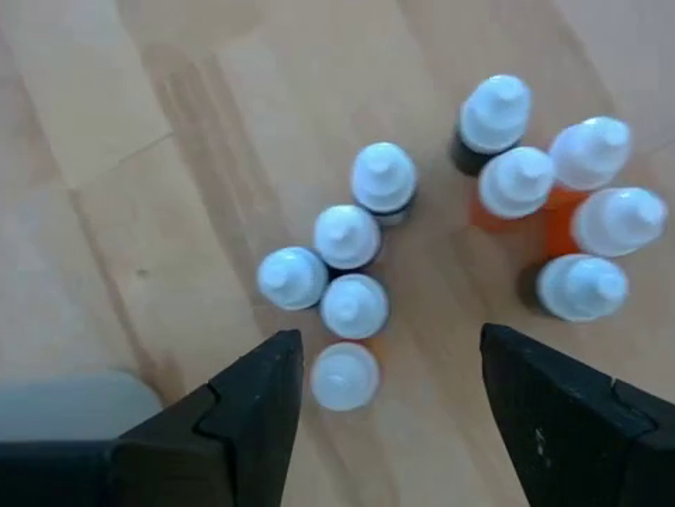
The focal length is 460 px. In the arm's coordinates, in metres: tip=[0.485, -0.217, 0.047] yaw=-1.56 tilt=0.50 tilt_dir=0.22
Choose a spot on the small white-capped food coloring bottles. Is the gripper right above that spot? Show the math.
Small white-capped food coloring bottles: pixel (346, 279)
Going straight down, the gripper lands at: (392, 332)
Gap right in the image ~ -0.011 m
Gap up in the image ~ 0.015 m
Image right, in the arm's axes = (cos(yaw), sin(yaw)) = (cos(-1.56), sin(-1.56)) = (0.011, -1.000)
Image up, in the arm's axes = (-sin(yaw), cos(yaw)) = (1.000, 0.011)
Move = gap right * image right + gap up * image up = -0.011 * (0.011, -1.000) + 0.015 * (1.000, 0.011) = (0.015, 0.011) m
Target = tip + move = (0.485, -0.217) + (0.015, 0.011) = (0.500, -0.206) m
Distance to move = sqrt(0.015**2 + 0.011**2) = 0.019 m
Lined up (within 0.02 m)? 0.019 < 0.02, so yes
